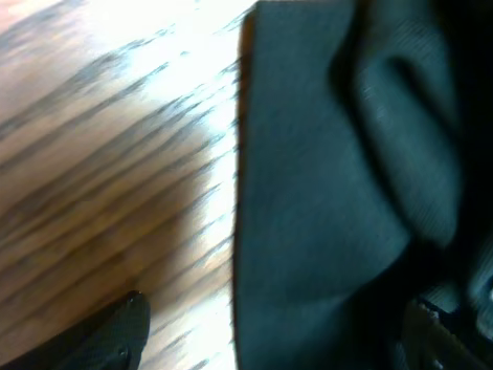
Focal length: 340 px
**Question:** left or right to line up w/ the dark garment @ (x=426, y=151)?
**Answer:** right

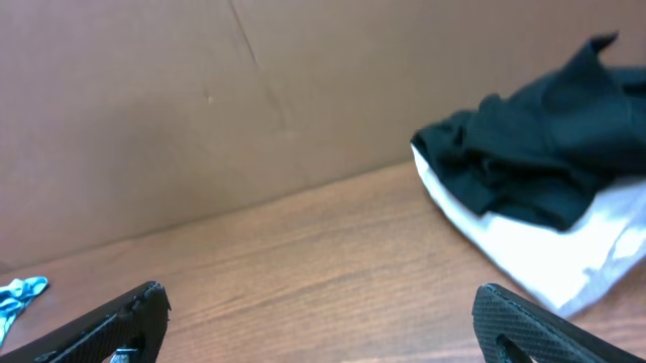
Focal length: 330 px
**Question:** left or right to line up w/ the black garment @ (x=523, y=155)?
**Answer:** right

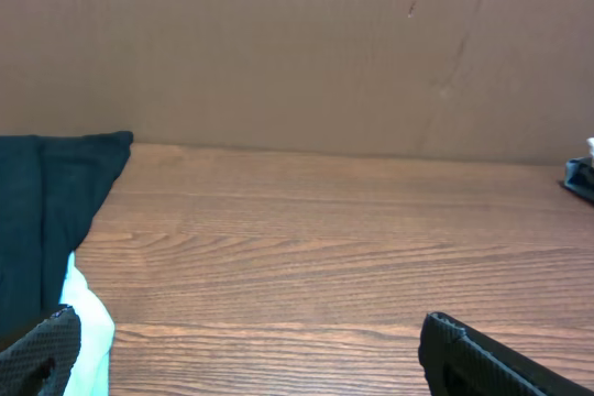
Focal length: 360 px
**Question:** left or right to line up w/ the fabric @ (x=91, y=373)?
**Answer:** left

